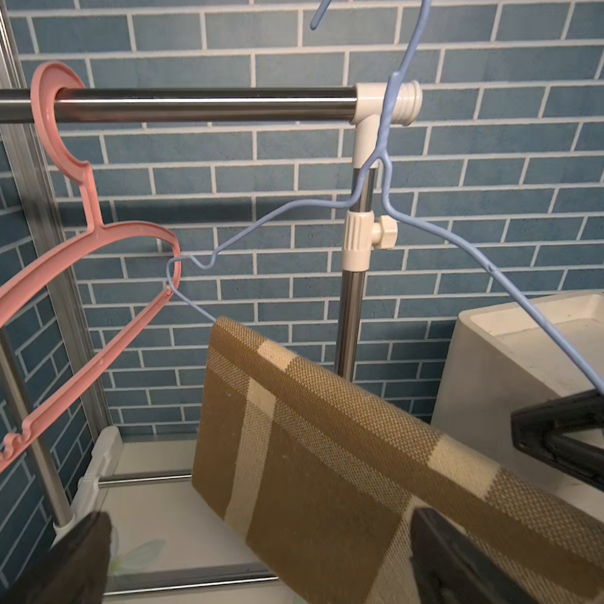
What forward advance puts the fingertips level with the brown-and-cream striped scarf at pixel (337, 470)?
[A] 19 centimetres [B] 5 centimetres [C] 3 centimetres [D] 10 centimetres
[D] 10 centimetres
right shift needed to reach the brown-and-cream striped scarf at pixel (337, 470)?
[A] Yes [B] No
[A] Yes
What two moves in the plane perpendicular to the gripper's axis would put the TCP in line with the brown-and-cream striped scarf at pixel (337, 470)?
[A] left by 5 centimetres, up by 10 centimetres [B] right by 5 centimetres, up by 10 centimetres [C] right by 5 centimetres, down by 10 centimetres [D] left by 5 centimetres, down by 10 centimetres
[C] right by 5 centimetres, down by 10 centimetres
